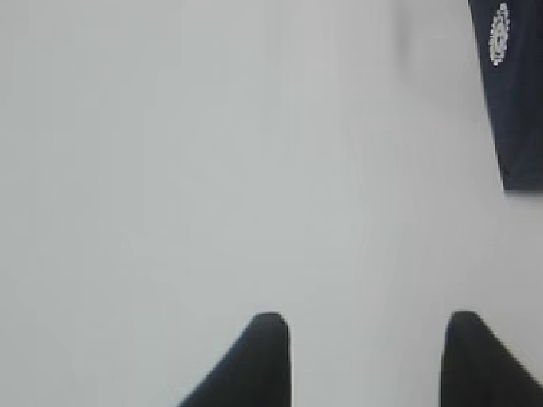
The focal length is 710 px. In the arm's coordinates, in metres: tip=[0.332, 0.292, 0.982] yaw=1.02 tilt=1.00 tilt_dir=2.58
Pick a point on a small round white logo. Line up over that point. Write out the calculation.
Small round white logo: at (497, 35)
Spot straight below the gripper: below the image
Offset right in the image ≈ 0.071 m
Offset up in the image ≈ 0.232 m
Image right, in the arm's axes = (cos(yaw), sin(yaw)) = (cos(1.02), sin(1.02)) = (0.523, 0.852)
Image up, in the arm's axes = (-sin(yaw), cos(yaw)) = (-0.852, 0.523)
Move = offset right * image right + offset up * image up = 0.071 * (0.523, 0.852) + 0.232 * (-0.852, 0.523) = (-0.161, 0.182) m
Target = tip + move = (0.332, 0.292) + (-0.161, 0.182) = (0.171, 0.474) m
Distance to move = sqrt((-0.161)^2 + 0.182^2) = 0.243 m
Lined up to begin with (within 0.02 m)? 0.243 >= 0.02, so no
